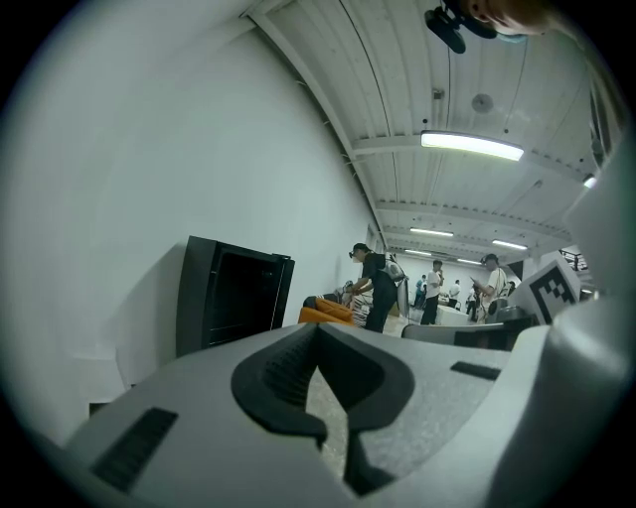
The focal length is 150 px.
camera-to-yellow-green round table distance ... yellow-green round table not visible
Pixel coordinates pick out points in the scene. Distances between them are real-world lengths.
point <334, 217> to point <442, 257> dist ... 16 ft
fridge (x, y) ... <232, 293>
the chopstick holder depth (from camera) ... no chopstick holder visible
